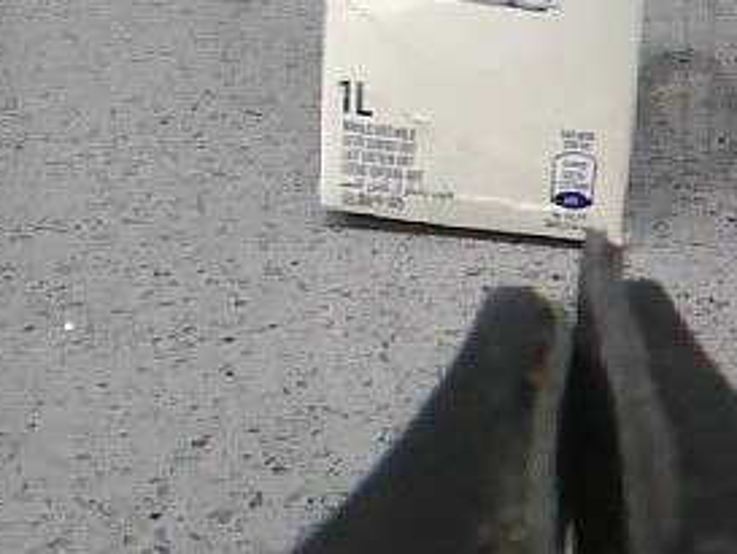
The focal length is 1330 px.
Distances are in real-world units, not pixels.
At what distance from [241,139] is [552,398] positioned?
0.29 metres

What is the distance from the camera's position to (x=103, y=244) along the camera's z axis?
1.075 ft

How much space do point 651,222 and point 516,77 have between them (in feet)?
0.20

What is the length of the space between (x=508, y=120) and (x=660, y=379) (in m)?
0.22

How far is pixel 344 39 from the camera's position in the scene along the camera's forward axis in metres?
0.30

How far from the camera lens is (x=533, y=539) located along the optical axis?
0.247ft

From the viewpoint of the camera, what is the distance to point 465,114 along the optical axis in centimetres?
30.6

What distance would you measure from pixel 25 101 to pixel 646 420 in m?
0.34

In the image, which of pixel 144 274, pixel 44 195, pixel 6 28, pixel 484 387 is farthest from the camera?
pixel 6 28

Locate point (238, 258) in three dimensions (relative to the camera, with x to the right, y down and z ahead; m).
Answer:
(-0.030, -0.005, 0.320)

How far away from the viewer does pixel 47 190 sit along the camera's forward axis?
0.35 m

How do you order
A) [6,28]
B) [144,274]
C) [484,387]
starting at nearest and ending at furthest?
[484,387] → [144,274] → [6,28]

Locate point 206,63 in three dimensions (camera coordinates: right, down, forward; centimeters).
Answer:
(-5.1, -6.7, 42.7)

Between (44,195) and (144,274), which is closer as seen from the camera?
(144,274)

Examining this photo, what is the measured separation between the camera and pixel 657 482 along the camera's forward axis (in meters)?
0.08

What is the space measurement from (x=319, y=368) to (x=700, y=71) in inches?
7.95

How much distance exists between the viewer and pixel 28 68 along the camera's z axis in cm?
42.2

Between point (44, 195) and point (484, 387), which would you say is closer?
point (484, 387)

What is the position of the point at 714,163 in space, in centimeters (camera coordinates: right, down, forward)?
(9.6, -3.0, 36.3)

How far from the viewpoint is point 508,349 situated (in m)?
0.10

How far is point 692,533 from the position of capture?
7.4 cm

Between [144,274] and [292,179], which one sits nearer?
[144,274]

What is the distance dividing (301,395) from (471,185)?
0.07 metres
